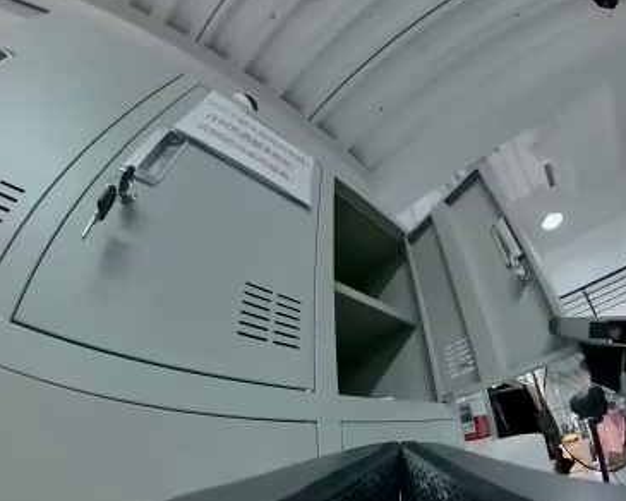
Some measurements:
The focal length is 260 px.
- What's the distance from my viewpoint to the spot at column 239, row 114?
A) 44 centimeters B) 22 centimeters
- A
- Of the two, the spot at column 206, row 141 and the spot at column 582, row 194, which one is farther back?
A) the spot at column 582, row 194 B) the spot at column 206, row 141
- A
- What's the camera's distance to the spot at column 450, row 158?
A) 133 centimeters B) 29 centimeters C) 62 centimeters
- A
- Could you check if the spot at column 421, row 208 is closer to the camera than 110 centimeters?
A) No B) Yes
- A
